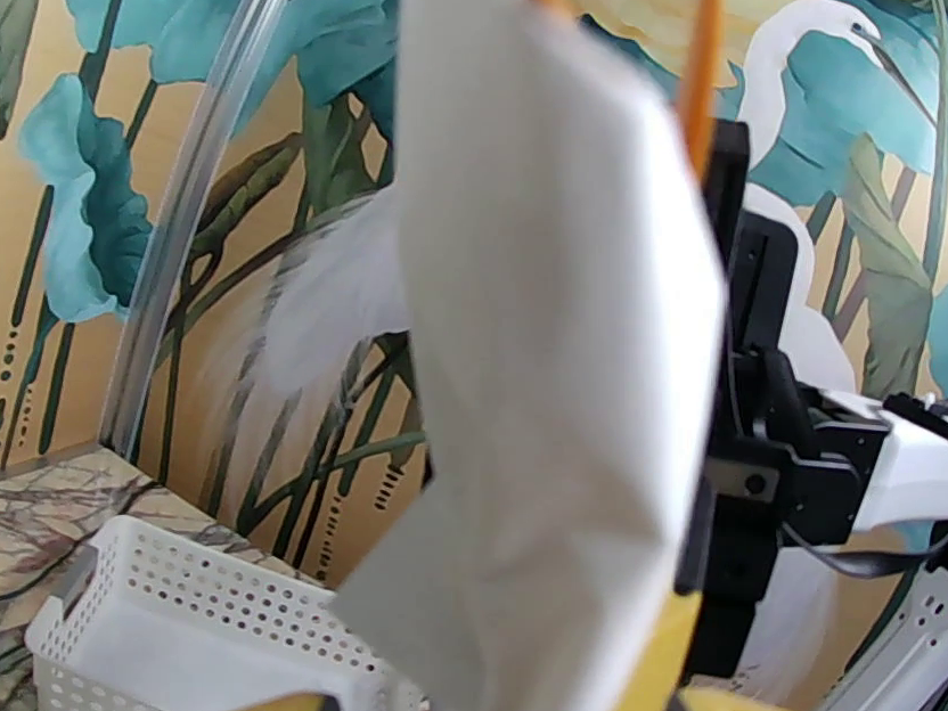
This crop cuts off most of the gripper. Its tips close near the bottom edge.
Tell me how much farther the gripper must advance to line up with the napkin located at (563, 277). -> 0.005 metres.
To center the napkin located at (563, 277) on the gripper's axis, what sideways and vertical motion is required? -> Right: 0.011 metres, up: 0.056 metres.
